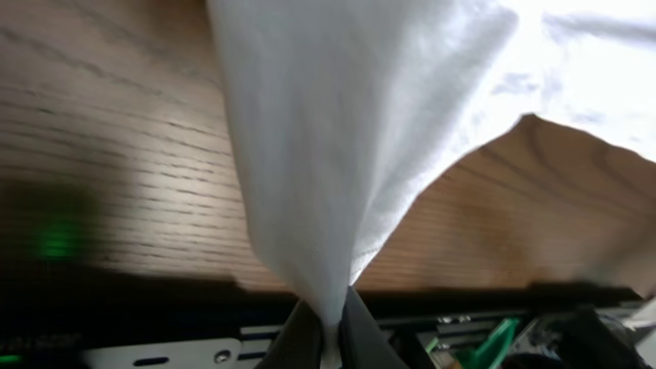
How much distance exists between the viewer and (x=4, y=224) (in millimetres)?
132

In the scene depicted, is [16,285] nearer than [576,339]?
Yes

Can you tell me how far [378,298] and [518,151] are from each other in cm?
14.7

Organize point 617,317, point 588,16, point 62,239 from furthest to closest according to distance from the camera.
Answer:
1. point 617,317
2. point 588,16
3. point 62,239

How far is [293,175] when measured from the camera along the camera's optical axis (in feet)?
0.461

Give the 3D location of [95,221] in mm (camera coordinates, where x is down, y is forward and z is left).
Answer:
(16, 145, 103)

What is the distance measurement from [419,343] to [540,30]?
224mm

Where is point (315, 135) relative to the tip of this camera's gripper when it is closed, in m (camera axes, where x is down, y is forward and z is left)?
(-0.054, 0.046, 0.006)

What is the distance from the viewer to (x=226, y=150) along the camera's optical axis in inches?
5.83

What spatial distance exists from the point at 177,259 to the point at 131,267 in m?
0.021

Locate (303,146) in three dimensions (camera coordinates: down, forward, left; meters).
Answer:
(-0.016, 0.140, 0.011)

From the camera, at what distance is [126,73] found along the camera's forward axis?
4.67 inches

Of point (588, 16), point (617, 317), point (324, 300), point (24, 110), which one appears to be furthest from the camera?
point (617, 317)

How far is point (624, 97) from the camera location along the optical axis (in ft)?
0.698

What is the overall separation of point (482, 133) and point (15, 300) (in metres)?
0.249

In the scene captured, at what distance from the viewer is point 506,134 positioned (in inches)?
8.15

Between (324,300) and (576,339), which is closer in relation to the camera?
(324,300)

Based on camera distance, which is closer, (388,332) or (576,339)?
(388,332)

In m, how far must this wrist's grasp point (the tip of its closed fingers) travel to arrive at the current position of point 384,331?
0.167

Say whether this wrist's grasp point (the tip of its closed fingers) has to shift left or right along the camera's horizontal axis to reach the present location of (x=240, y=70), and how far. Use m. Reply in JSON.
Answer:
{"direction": "left", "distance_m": 0.034}

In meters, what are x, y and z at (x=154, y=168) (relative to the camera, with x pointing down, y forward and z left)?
(-0.007, 0.141, 0.075)

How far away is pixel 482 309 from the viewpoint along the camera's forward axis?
0.300 metres

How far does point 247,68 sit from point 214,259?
105mm

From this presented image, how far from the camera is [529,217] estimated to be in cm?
27.3

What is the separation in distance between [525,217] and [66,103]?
301 millimetres

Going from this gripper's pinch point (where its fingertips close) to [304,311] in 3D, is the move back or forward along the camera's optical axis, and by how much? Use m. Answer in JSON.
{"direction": "back", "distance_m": 0.020}

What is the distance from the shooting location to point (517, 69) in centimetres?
17.5
